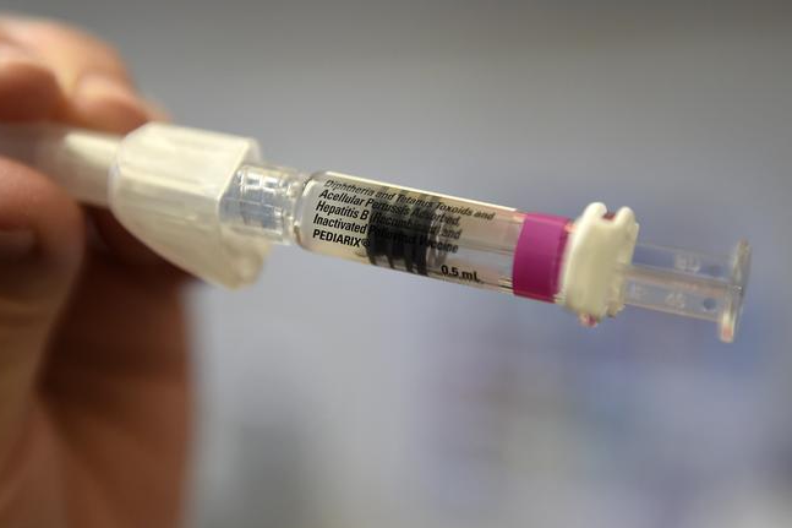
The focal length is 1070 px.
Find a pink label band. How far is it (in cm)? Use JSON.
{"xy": [540, 256], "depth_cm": 11.4}
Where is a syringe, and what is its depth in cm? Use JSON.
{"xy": [317, 213], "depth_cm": 12.5}
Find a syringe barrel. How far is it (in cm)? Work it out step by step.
Position in the image: (378, 223)
Edge pixels: (227, 194), (555, 277)
Span in the image = sqrt((555 - 227)^2 + (277 - 194)^2) = 338 px
Physical span ≈ 3.9 cm
Depth = focal length * physical span / span in the image = 1070 * 3.9 / 338 = 12.3 cm
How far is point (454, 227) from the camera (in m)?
0.12
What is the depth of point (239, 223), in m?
0.13
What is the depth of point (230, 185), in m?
0.13
